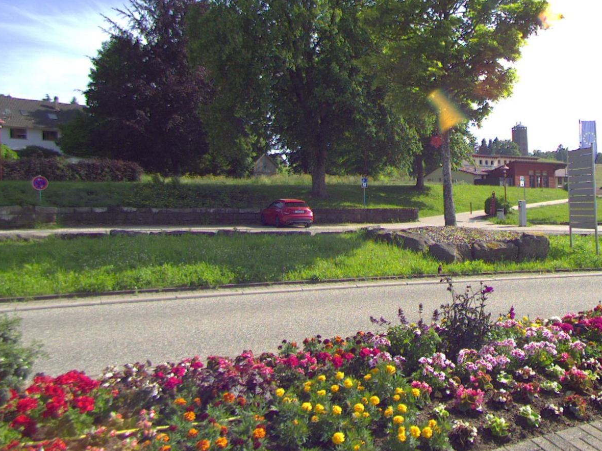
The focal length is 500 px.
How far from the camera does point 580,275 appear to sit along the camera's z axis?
989 cm

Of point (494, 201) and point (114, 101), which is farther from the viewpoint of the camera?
point (114, 101)

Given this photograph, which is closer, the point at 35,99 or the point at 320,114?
the point at 320,114

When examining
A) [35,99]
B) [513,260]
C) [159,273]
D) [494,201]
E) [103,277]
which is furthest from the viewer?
[35,99]

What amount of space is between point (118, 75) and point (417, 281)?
2328 inches

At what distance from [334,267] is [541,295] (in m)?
3.79

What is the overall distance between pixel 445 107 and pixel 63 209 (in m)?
20.6

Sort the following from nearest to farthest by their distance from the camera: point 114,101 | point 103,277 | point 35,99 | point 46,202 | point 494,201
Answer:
point 103,277
point 46,202
point 494,201
point 114,101
point 35,99

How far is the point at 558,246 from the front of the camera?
40.0 feet

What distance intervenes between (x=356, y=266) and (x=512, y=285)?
2969 mm

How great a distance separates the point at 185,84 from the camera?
52.8m

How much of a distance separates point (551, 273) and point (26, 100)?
87.0m

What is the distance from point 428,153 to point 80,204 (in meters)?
24.2

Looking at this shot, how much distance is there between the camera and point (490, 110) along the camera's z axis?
1314 cm

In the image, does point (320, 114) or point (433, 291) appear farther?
point (320, 114)

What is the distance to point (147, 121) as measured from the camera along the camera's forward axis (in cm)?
5337

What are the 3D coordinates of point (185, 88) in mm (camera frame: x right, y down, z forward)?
(-11761, -13743, 53799)

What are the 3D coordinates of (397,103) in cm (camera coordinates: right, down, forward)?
(266, -324, 1352)

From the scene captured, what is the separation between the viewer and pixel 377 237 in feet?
40.6

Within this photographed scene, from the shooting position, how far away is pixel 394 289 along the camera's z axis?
8.56m

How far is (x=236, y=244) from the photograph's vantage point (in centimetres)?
1104

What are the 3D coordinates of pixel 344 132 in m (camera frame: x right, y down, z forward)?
(3.16, -6.49, 36.01)

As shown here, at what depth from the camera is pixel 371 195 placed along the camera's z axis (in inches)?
1524
